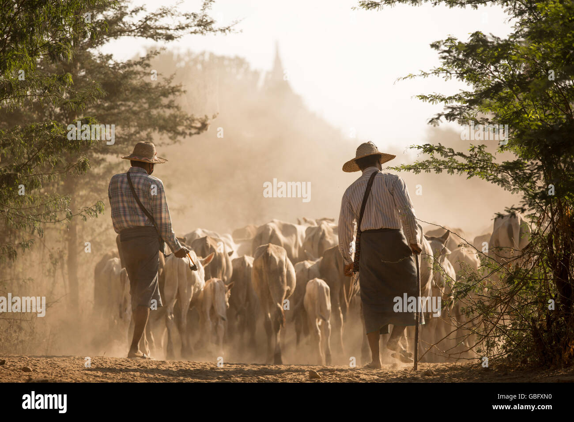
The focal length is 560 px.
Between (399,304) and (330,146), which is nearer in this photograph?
(399,304)

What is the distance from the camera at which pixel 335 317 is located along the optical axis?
436 inches

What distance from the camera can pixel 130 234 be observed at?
6.62 m

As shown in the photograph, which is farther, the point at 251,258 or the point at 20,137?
the point at 251,258

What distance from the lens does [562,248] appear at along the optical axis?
18.3 ft

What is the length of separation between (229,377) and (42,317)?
1063 cm

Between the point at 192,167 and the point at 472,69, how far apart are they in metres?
53.4

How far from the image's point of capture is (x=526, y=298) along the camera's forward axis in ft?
19.2

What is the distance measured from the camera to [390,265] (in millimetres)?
6281

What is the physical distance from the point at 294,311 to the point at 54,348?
18.0ft

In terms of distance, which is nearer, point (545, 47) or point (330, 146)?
point (545, 47)

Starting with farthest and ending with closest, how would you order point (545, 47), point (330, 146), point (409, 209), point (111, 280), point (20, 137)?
1. point (330, 146)
2. point (111, 280)
3. point (20, 137)
4. point (409, 209)
5. point (545, 47)

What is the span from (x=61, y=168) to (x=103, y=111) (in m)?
2.48

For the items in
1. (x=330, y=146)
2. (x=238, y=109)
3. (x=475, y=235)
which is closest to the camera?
(x=475, y=235)

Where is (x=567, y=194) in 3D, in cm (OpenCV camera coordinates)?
(260, -15, 519)

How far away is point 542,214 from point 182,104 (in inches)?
1838

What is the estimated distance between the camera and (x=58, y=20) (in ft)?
23.6

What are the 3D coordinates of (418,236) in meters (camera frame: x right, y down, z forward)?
(1.51, 0.29, 6.44)

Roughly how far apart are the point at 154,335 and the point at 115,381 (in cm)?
634

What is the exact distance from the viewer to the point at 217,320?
1065 centimetres

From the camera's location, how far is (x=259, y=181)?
56.1 metres

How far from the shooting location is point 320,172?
5628cm

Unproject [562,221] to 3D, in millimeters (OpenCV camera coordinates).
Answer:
(2730, 107, 5531)
